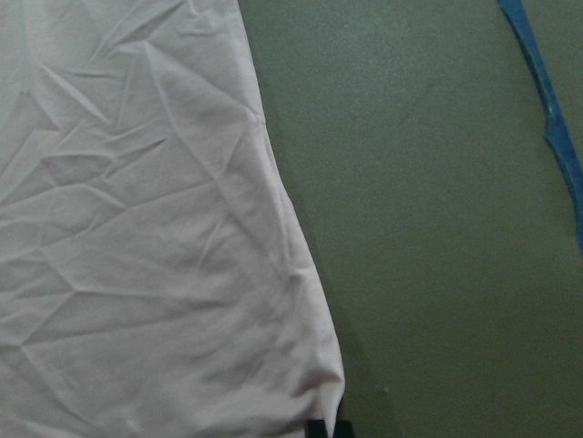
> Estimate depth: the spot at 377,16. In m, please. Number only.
0.198
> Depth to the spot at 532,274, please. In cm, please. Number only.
16.1
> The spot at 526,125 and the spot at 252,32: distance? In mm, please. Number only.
131
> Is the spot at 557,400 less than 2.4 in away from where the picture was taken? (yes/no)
no
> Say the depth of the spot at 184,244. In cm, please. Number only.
18.2
